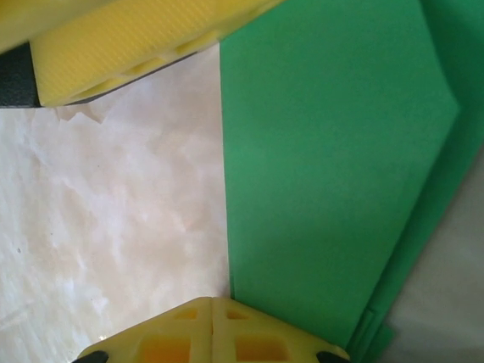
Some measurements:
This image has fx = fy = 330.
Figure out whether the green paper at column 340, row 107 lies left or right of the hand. Right
